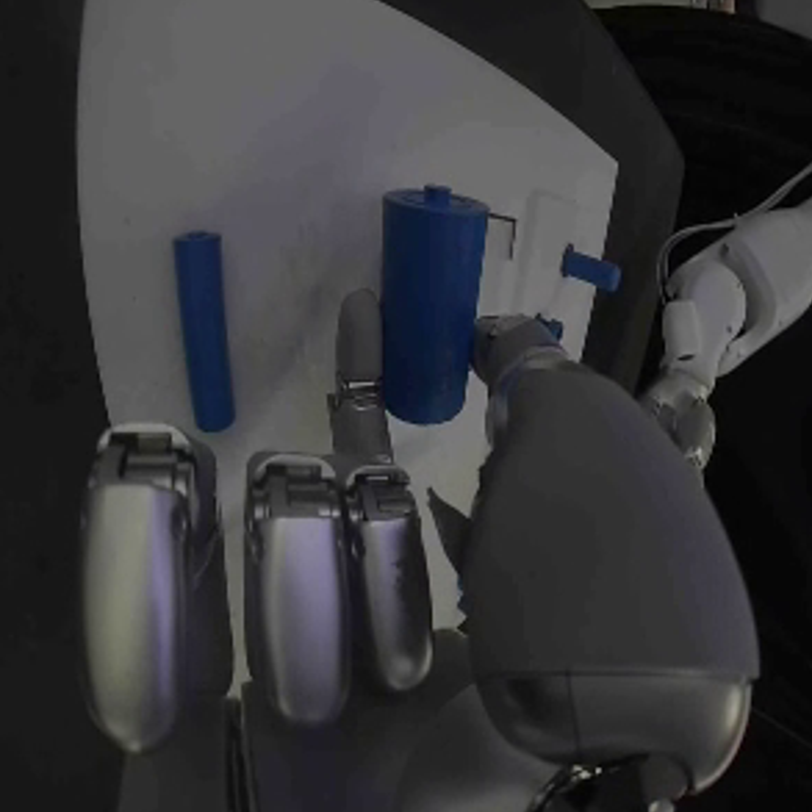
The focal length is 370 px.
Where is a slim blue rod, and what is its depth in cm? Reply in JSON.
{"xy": [203, 328], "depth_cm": 9.9}
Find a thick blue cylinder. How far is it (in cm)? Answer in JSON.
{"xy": [430, 303], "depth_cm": 11.4}
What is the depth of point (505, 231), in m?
0.18
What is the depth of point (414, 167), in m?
0.15
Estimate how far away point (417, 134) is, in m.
0.15
